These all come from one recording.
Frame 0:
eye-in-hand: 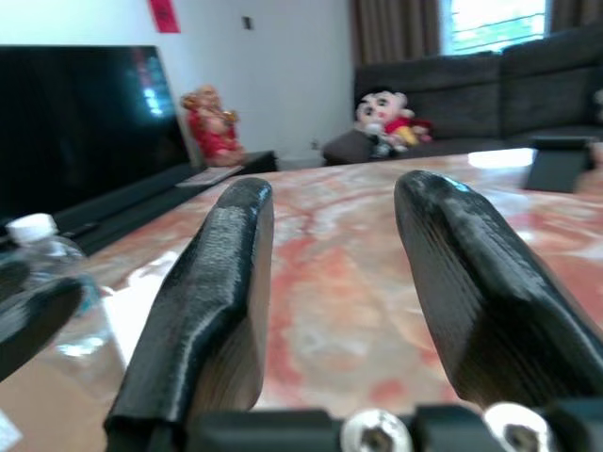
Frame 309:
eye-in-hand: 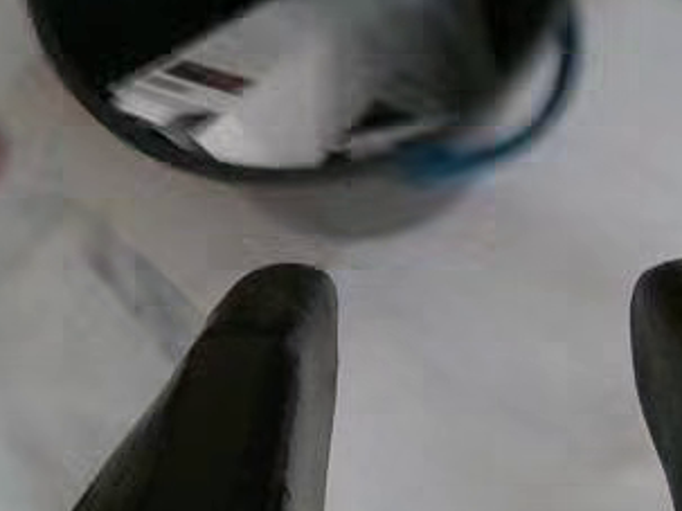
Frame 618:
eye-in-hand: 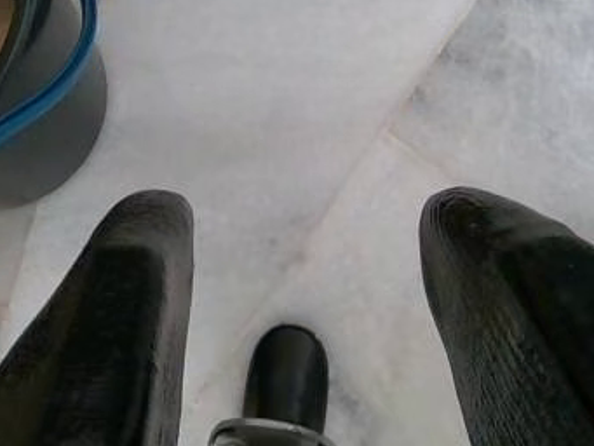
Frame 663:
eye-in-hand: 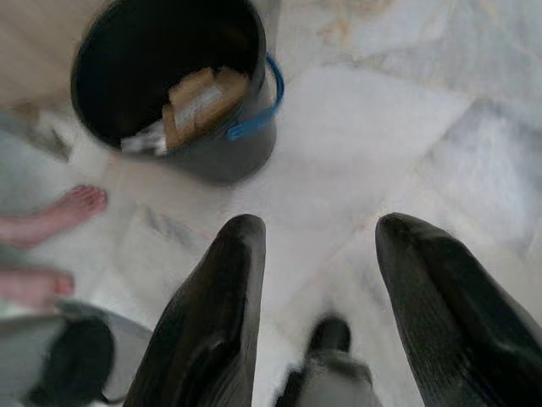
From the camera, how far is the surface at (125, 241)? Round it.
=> About 0.74 metres
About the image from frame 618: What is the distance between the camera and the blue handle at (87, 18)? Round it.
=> About 0.49 metres
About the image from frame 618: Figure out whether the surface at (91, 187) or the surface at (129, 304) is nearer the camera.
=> The surface at (129, 304)
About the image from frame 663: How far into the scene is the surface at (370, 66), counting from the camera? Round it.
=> About 0.70 metres
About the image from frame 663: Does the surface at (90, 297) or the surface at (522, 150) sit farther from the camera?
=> The surface at (90, 297)
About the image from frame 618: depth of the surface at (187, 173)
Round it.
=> About 0.67 metres
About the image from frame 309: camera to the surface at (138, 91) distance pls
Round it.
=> About 0.48 metres
